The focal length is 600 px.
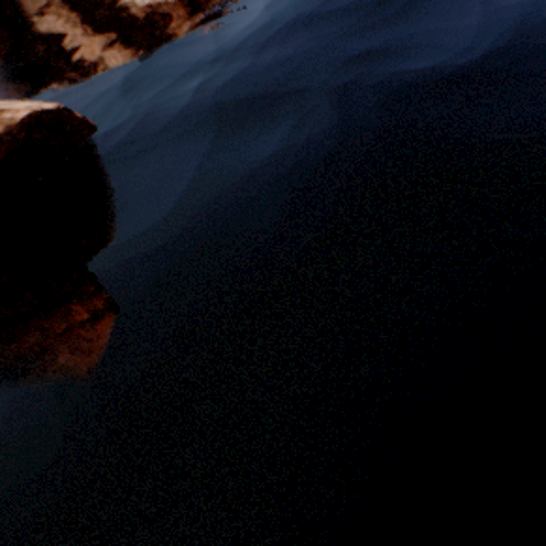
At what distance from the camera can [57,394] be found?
13.9 meters

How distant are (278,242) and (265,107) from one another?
22.7 ft

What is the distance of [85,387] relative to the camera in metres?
13.8

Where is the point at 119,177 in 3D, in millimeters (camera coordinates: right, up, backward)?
(-4523, 2960, -20253)

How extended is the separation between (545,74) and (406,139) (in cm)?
422

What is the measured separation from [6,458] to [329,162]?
32.5 feet

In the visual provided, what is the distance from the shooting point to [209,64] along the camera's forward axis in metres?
24.0

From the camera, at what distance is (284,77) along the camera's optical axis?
20848 millimetres

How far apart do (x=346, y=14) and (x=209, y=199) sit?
34.7ft

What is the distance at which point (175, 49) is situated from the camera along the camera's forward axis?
1042 inches

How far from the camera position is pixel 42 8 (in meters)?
39.1

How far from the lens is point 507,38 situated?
56.3ft

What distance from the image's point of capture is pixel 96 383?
1371 cm

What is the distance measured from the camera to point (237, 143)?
18.9 m

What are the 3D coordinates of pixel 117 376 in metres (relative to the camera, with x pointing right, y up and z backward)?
(-3.12, -2.20, -13.62)

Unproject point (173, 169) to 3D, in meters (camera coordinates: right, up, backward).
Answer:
(-2.77, 3.10, -19.27)
